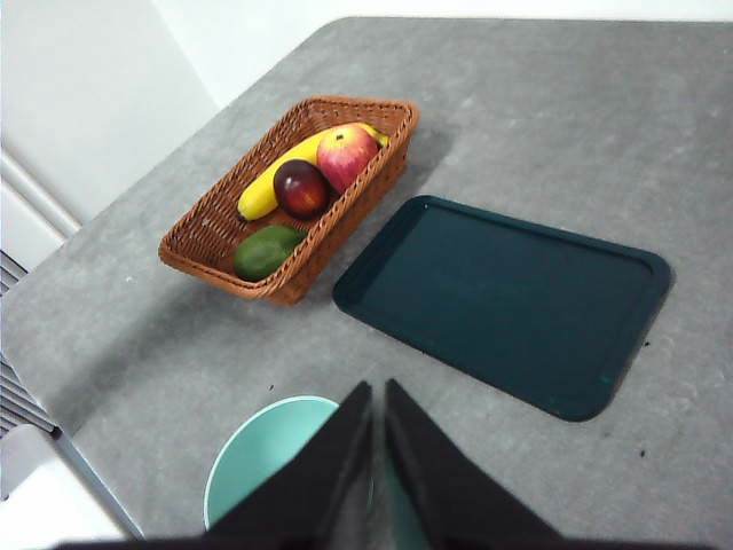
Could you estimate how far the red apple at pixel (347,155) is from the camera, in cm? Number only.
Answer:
54.8
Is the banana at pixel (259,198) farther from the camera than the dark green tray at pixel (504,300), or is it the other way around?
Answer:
banana
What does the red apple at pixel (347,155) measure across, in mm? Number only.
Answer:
67
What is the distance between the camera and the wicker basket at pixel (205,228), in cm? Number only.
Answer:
59.4
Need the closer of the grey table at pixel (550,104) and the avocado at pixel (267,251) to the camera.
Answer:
avocado
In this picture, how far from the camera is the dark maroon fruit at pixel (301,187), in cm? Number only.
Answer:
55.5
